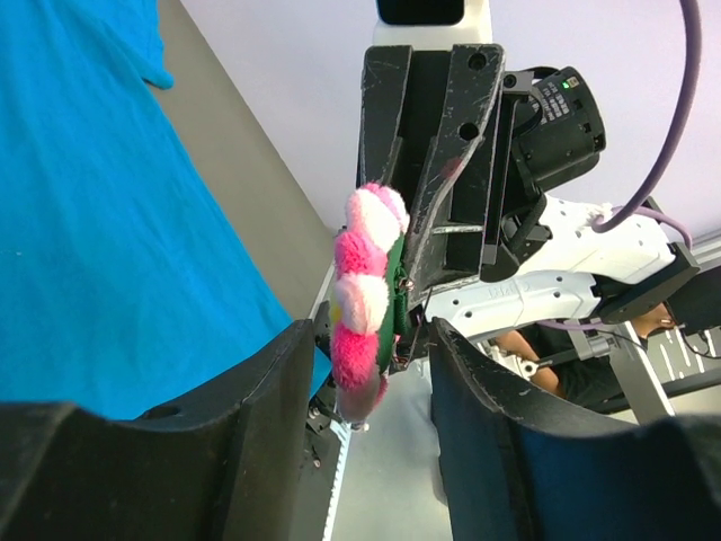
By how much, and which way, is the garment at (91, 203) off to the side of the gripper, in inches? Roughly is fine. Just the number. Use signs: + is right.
-9
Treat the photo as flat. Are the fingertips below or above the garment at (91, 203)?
below
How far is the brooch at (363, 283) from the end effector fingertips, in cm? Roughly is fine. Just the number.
5
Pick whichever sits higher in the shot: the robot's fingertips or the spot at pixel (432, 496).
the robot's fingertips
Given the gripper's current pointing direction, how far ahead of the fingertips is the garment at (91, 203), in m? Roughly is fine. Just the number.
0.18
